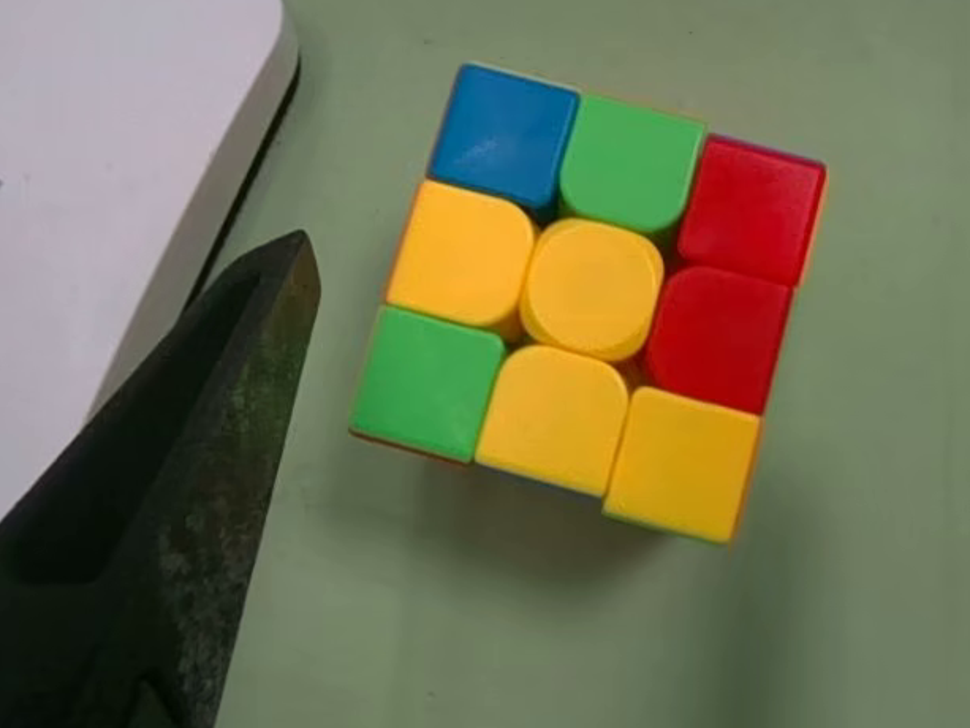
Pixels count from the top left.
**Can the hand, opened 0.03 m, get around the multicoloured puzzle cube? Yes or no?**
no

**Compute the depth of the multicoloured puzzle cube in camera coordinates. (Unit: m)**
0.140 m

